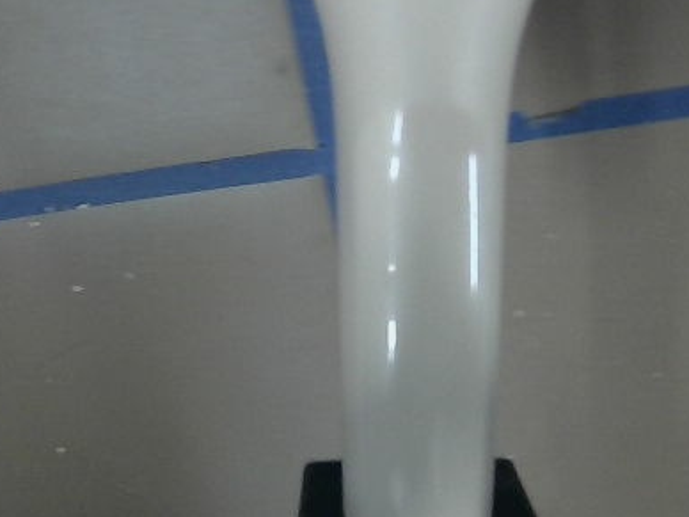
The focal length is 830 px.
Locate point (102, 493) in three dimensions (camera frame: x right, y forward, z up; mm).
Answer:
(-97, 337, -94)

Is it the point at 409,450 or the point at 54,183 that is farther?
the point at 54,183

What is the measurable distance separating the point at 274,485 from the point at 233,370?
2.46 inches

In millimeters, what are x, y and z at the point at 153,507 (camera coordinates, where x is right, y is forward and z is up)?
(-78, 341, -101)

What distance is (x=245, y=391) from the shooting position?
29.9 centimetres

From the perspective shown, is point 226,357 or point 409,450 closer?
point 409,450

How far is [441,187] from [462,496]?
0.161 ft

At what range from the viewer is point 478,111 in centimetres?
10.9

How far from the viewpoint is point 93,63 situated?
22.6 cm

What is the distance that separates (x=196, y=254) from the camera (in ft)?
0.86

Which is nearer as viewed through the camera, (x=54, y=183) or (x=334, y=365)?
(x=54, y=183)

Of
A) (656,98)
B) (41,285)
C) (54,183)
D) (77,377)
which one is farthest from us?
(77,377)

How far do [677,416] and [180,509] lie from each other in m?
0.20

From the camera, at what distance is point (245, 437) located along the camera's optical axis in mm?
314

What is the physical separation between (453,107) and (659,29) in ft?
0.43

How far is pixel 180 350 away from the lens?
289mm

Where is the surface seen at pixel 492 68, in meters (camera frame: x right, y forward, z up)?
(0.020, 0.109, 0.025)

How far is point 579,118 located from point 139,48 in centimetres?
12.4

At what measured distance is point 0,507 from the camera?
1.134ft

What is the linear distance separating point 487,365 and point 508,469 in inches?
1.51

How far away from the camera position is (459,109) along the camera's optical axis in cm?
10.8

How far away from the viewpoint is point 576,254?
257mm

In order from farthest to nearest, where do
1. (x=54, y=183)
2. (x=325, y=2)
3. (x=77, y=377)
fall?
(x=77, y=377) > (x=54, y=183) > (x=325, y=2)
